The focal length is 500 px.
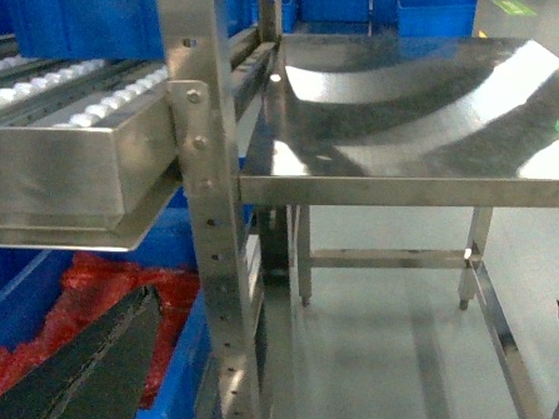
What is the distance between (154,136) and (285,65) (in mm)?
531

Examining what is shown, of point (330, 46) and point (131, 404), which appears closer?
point (131, 404)

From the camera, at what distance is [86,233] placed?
40.0 centimetres

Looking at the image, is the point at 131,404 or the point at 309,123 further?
the point at 309,123

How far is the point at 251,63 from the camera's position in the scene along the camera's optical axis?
0.83 meters

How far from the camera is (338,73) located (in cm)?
87.5

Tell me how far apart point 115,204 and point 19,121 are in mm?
318

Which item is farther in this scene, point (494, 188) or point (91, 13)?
point (91, 13)

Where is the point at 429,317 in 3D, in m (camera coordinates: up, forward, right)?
(-0.307, 1.426, 0.428)

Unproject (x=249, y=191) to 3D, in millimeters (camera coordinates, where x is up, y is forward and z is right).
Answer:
(20, 566, -33)

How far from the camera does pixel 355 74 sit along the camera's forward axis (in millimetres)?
866

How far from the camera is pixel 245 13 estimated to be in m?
1.09

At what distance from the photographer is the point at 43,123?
0.64 meters

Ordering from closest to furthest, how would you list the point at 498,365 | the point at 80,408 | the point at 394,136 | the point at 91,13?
1. the point at 80,408
2. the point at 394,136
3. the point at 91,13
4. the point at 498,365

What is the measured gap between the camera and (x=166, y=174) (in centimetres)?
50.0

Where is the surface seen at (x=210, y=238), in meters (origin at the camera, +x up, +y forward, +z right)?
(-0.031, 0.565, -0.076)

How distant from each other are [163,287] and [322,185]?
1.737ft

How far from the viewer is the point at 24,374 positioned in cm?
78.4

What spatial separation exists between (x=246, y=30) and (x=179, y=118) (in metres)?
0.60

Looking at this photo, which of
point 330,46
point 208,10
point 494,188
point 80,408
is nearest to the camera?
point 80,408

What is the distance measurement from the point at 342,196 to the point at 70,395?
1.650 ft

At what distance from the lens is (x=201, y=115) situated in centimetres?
47.9

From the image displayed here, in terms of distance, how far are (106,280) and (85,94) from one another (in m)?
0.39
